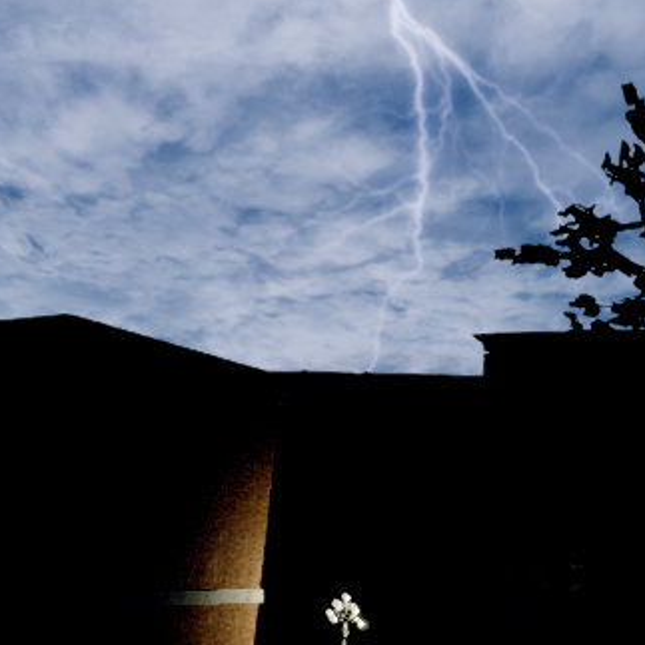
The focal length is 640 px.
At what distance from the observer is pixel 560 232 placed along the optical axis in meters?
4.85

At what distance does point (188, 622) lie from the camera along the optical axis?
20612 millimetres

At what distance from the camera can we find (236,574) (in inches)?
877

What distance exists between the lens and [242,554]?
2252cm

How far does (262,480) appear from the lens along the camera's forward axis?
2342 centimetres

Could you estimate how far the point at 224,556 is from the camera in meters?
21.9

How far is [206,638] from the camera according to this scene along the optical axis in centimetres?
2118

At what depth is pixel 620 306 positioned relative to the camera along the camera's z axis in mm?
4344

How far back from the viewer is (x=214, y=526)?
21.6m
